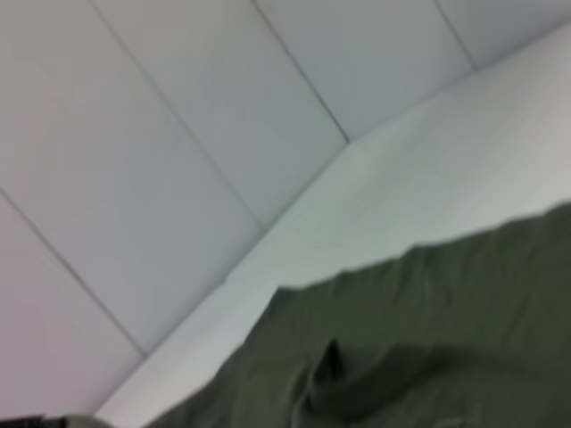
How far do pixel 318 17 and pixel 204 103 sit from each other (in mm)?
354

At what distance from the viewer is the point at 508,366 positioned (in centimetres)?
35.1

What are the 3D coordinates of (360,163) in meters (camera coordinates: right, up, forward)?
(0.153, 0.117, 1.176)

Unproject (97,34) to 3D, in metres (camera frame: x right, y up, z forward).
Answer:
(-0.399, 0.379, 1.130)

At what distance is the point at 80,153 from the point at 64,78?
154 millimetres

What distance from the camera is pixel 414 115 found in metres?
1.22

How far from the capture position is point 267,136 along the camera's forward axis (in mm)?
1337

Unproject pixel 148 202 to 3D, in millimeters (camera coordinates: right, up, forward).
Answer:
(-290, 29, 1106)

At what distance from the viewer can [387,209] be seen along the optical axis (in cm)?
78.8

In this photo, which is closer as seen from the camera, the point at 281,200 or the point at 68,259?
the point at 68,259

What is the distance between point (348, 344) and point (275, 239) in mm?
633

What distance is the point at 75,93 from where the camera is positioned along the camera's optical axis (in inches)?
42.19

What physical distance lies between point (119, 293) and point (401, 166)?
570 mm

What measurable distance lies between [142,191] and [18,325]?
340 millimetres

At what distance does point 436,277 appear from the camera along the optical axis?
19.95 inches

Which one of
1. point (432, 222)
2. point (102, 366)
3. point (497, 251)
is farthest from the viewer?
point (102, 366)

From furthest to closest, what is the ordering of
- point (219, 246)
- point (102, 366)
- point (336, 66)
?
point (336, 66) → point (219, 246) → point (102, 366)

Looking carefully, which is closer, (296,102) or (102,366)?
(102,366)

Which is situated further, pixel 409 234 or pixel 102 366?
pixel 102 366

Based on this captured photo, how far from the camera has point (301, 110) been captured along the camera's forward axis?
141.9 centimetres

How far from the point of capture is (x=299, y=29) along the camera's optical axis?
136.5cm

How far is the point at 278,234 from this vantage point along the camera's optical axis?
3.703 feet

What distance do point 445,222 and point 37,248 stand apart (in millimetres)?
710
